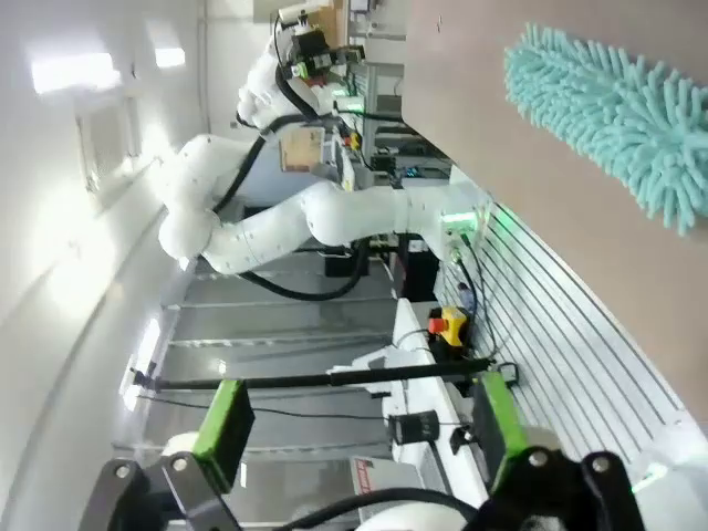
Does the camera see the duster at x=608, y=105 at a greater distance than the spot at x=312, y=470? No.
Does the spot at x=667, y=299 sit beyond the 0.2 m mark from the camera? Yes.
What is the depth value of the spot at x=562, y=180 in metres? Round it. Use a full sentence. The spot at x=562, y=180 lies at roughly 0.4 m from the camera.
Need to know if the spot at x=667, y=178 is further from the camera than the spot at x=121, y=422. No.
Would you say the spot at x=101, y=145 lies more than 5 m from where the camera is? No.
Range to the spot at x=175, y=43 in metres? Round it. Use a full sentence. The distance from the camera to the spot at x=175, y=43 is 4.2 m.
